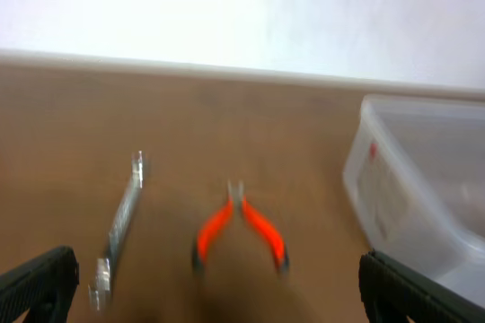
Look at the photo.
Prompt: Panning which way, left or right, would be sensible if you want the container @ (455, 139) centred in the shot?
Response: right

Prompt: Compared with the left side of the image, does the right side show more or less of the container @ (455, 139)?
Response: more

